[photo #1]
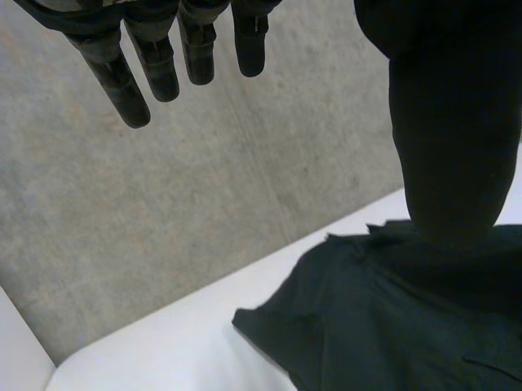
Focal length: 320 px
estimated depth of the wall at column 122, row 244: 26.5 inches
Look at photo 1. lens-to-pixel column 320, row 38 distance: 28.6 inches
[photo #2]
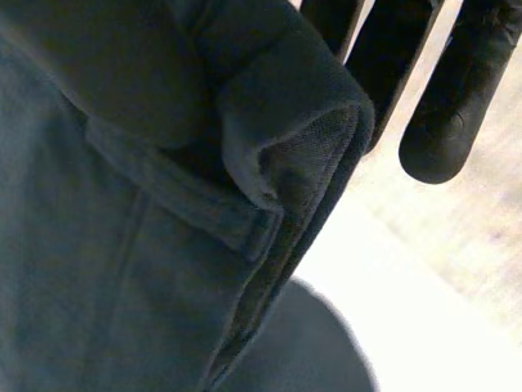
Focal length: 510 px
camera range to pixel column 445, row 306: 25.3 inches
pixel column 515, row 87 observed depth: 23.9 inches
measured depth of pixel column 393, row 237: 27.4 inches
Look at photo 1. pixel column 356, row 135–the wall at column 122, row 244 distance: 23.4 inches
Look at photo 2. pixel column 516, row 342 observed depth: 26.5 inches
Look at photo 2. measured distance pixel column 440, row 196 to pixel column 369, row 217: 3.9 inches
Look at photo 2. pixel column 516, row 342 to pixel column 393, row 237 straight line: 8.4 inches
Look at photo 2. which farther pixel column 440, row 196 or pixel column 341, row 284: pixel column 440, row 196
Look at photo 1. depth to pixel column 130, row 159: 25.6 inches
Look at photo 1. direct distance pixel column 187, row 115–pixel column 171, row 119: 1.4 inches
